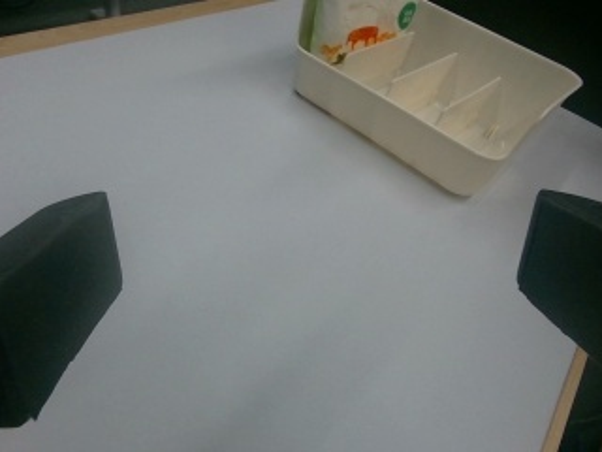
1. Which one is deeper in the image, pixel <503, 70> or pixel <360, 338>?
Pixel <503, 70>.
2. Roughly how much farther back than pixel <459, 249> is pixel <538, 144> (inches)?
~5.7in.
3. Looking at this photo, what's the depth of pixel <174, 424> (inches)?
~7.6in.
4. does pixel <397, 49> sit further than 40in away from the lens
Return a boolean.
False
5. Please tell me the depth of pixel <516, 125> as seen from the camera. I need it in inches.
~16.1in.
